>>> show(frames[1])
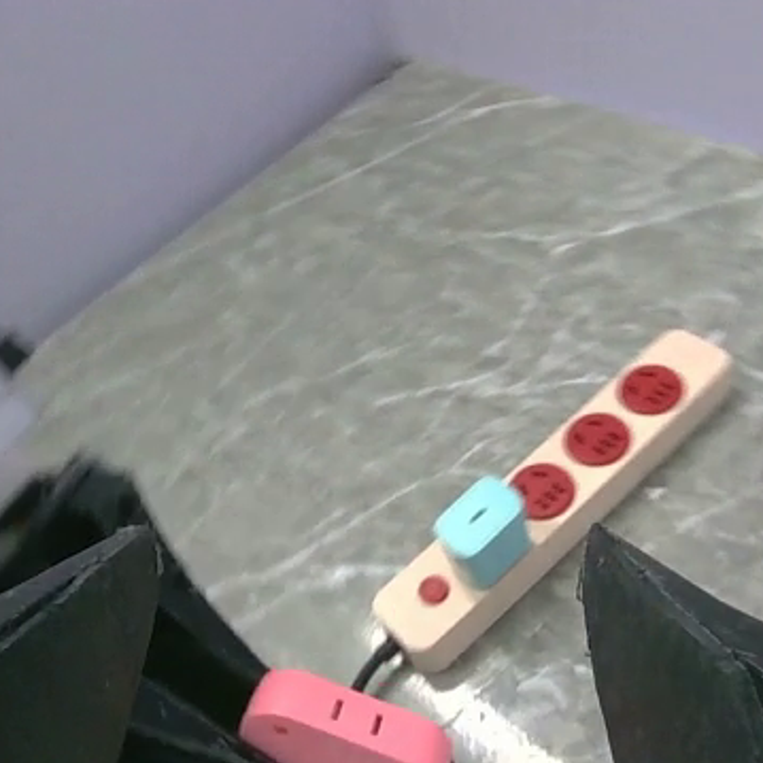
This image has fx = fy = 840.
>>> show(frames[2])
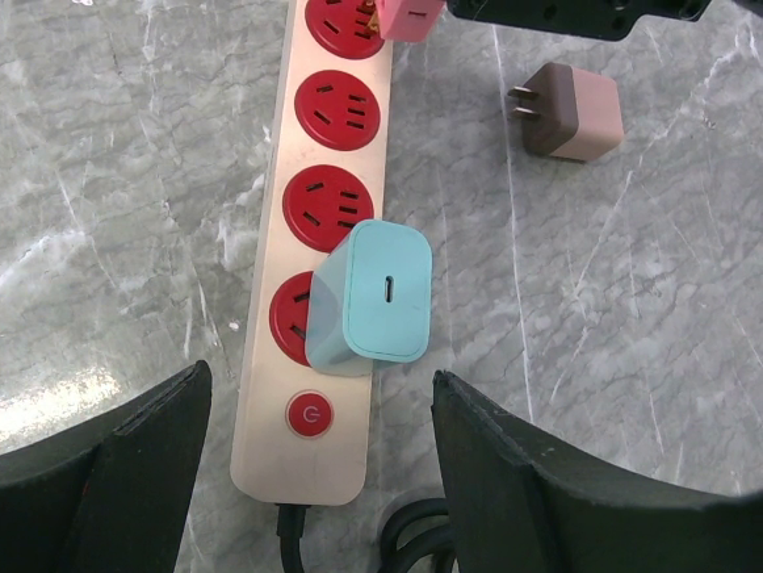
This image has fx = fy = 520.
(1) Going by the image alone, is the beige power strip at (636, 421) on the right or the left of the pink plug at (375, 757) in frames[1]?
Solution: Right
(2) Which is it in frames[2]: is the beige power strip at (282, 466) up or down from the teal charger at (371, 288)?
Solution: Down
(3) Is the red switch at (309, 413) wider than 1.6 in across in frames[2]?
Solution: No
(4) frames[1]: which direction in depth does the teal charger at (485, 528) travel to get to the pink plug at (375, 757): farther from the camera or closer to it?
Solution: Closer
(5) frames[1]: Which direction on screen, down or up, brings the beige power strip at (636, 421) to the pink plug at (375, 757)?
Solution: Down
